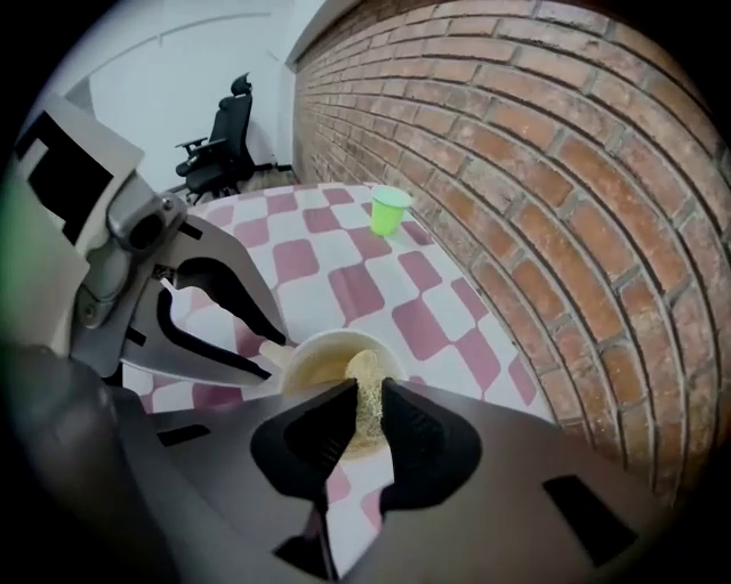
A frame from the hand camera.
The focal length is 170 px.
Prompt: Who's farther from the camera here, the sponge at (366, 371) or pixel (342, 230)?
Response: pixel (342, 230)

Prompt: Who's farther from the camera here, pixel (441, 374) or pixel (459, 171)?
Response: pixel (459, 171)

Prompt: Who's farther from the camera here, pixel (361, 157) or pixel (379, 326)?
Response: pixel (361, 157)

